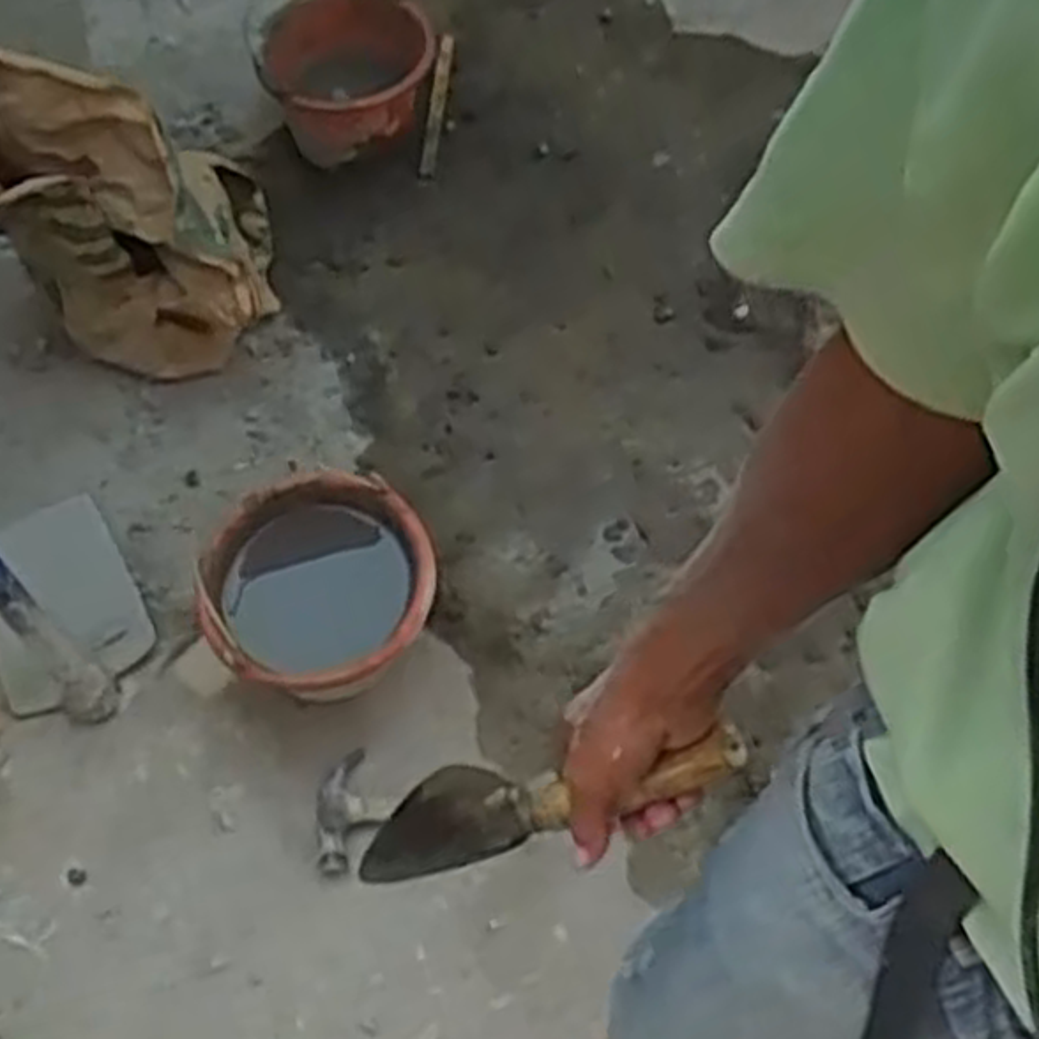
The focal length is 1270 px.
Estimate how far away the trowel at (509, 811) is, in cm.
76.3
